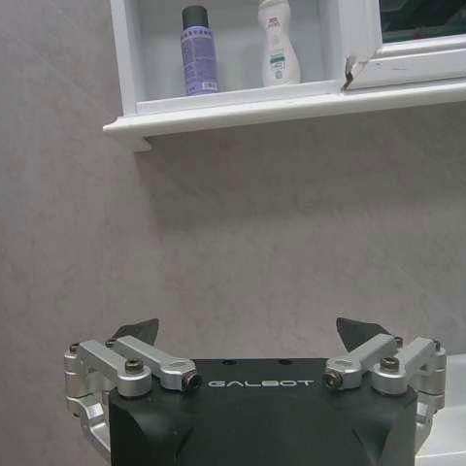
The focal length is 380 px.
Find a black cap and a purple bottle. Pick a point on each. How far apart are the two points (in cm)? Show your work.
Black cap: at (193, 15), depth: about 49.4 cm
Purple bottle: at (198, 39), depth: about 49.7 cm
Offset across the image: about 3.1 cm
Depth offset = 49.7 - 49.4 = 0.3 cm
Distance = sqrt(offset across the image^2 + depth offset^2) = sqrt(3.1^2 + 0.3^2) = 3.1 cm
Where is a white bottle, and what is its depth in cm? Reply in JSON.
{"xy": [280, 68], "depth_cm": 49.6}
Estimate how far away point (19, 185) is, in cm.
60.0
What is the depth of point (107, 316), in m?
0.611
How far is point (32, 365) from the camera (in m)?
0.620
